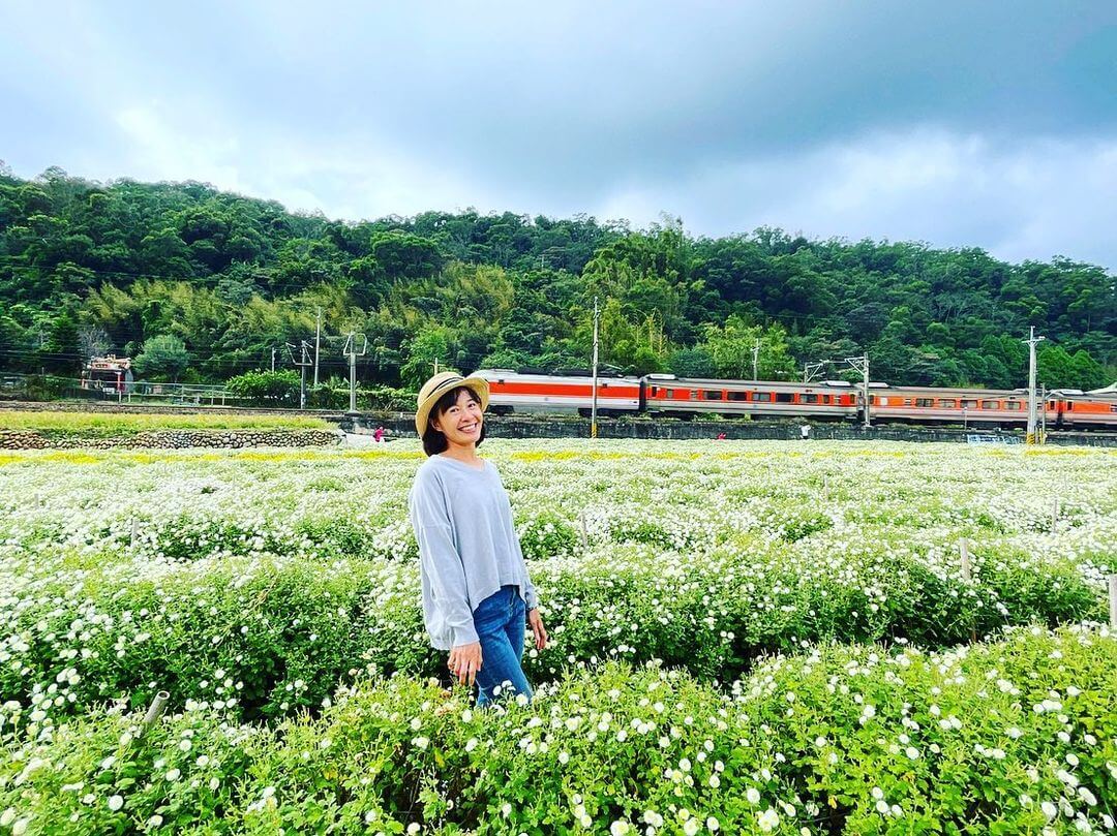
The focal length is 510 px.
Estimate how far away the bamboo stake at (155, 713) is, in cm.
207.2
